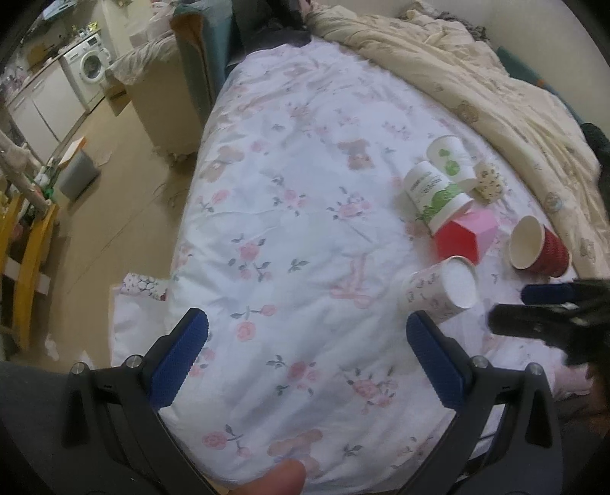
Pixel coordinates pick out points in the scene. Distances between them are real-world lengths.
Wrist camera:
how far apart point [313, 115] and point [489, 177]
A rough figure will do. 12 in
Of point [258, 191] and point [406, 295], which lies nearer to the camera? Point [406, 295]
I need the actual distance from point [406, 295] to point [258, 191], not the on-screen one. A rough figure will do. 8 in
For this image, determine the depth of point [489, 177]. A rough figure will do. 11 in
point [362, 210] further than 20 in from cam
Write 1 for yes and 0 for no. 0
Camera distance of point [237, 189]? A rough figure will do. 11 in
